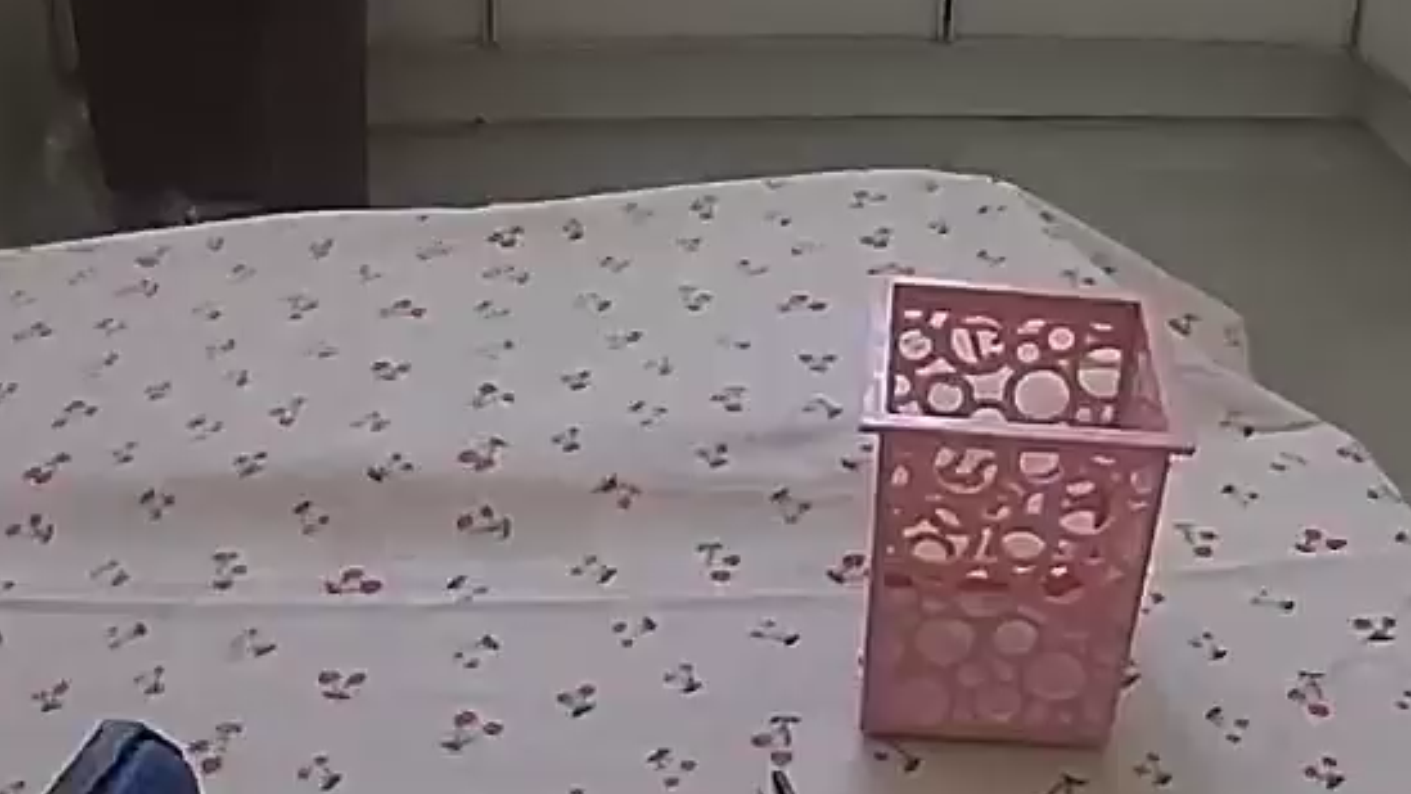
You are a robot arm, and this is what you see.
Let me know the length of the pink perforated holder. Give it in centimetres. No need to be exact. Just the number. 12
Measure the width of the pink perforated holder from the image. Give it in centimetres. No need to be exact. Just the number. 7
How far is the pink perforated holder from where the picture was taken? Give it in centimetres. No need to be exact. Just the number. 39
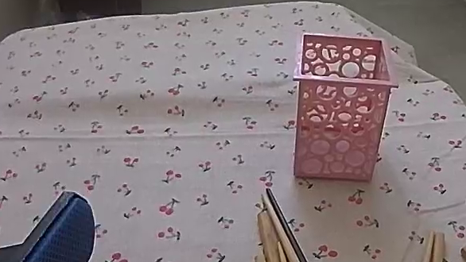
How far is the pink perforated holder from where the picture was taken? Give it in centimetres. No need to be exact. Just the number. 36
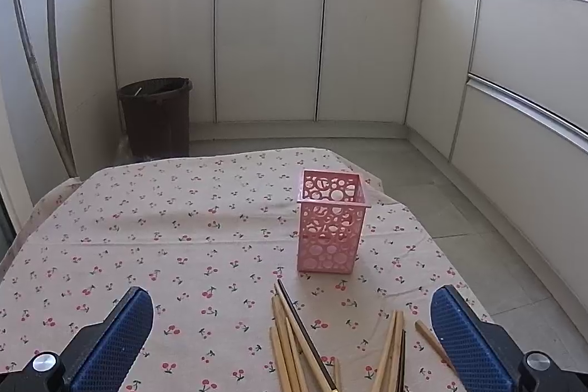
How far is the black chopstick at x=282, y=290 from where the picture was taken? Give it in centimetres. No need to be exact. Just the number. 38
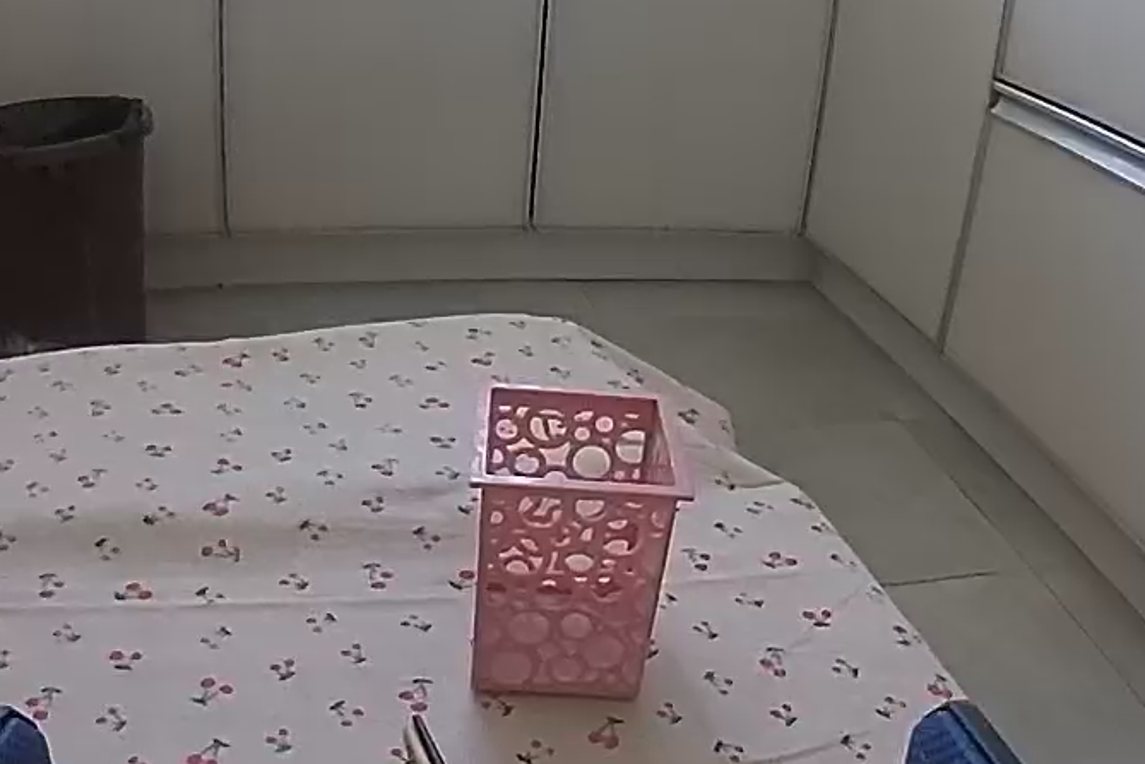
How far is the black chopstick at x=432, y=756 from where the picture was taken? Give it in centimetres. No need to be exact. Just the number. 38
